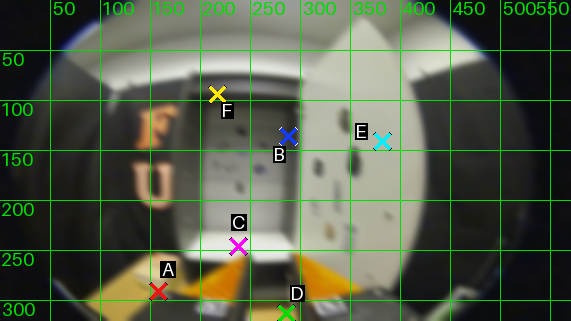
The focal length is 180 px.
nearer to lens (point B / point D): point D
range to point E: 19.3 centimetres
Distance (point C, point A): 42.2 centimetres
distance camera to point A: 36.3 centimetres
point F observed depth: 50.4 centimetres
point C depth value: 53.6 centimetres
